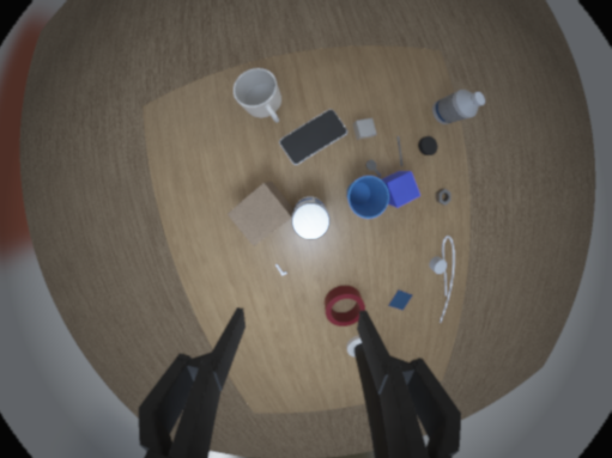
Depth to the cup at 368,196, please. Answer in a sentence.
It's roughly 510 millimetres from the lens.
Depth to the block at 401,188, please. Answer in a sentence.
It's roughly 435 millimetres from the lens.
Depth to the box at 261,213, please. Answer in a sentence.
It's roughly 428 millimetres from the lens.
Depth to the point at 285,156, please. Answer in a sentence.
It's roughly 492 millimetres from the lens.
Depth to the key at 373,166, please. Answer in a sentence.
It's roughly 493 millimetres from the lens.
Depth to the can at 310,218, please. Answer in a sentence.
It's roughly 416 millimetres from the lens.
